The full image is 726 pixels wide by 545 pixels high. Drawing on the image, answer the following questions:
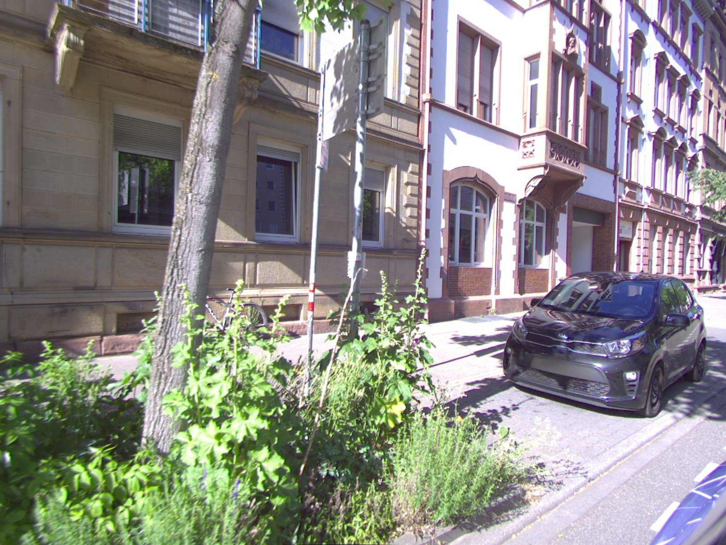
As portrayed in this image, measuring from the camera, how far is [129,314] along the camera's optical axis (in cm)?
652

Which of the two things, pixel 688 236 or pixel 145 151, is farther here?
pixel 688 236

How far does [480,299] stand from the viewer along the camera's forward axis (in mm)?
12465

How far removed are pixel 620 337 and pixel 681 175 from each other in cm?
2493

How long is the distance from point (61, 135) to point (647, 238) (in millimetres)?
22382

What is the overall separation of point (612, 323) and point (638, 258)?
1843 centimetres

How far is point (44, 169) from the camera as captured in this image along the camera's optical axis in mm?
5716

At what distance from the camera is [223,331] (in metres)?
7.13

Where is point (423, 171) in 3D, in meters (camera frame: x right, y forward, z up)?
(1.42, 10.71, 2.30)

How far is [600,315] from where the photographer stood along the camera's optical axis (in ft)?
17.2

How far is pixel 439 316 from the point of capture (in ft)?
36.6

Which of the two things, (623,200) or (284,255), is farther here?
(623,200)

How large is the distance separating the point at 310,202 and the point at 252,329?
257cm

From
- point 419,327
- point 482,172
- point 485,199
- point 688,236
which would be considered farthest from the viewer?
point 688,236

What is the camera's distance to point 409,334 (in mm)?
8888

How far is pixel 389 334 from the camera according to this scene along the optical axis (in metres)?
8.82

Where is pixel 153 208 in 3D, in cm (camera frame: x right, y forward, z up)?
(-458, 964, 134)

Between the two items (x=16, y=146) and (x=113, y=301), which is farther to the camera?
(x=113, y=301)

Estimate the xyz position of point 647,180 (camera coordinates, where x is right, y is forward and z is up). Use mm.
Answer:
(12728, 20689, 3972)

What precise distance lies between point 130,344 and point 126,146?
281cm

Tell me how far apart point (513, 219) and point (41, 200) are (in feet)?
38.3

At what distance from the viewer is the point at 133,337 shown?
21.1ft

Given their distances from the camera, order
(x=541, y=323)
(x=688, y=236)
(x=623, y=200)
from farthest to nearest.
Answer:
(x=688, y=236)
(x=623, y=200)
(x=541, y=323)
